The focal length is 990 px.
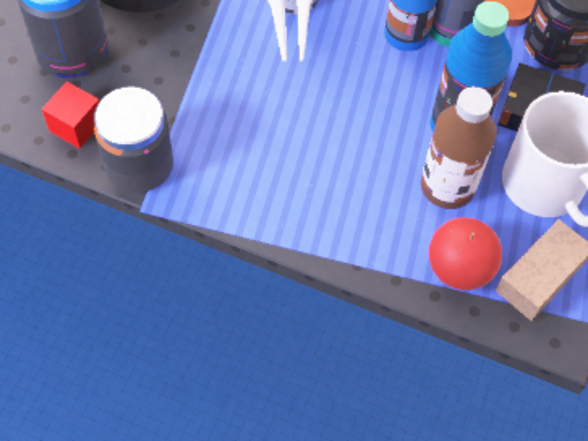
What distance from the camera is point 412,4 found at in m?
1.03

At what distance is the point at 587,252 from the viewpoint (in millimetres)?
951

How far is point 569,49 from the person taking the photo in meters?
1.05

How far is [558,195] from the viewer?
96.4 centimetres

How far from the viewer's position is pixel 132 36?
109.7 cm
